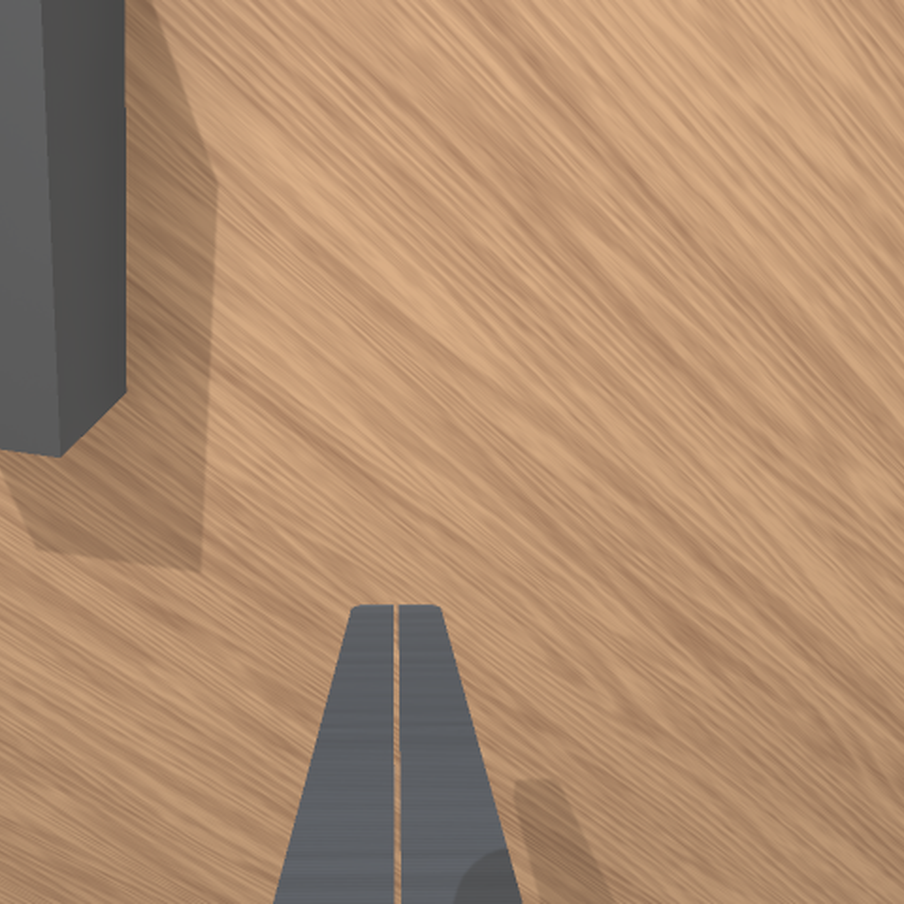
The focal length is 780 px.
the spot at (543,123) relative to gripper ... Right: 3.4 centimeters / up: 6.7 centimeters / forward: 9.4 centimeters.
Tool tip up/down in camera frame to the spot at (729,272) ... Up.
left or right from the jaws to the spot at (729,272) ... Right.
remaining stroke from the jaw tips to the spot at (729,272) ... 9.1 centimeters.
